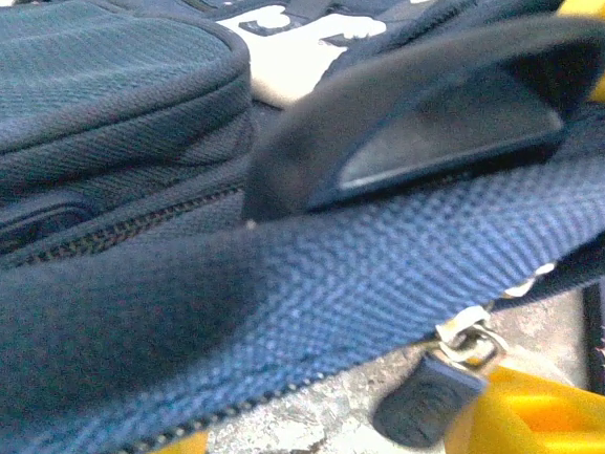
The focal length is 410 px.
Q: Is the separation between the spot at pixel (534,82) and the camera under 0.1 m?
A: yes
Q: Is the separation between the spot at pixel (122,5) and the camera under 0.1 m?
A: no
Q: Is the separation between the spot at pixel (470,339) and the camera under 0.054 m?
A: no
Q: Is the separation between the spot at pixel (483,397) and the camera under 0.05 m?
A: no
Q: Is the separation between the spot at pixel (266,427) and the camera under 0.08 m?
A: no
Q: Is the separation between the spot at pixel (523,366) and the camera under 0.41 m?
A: yes
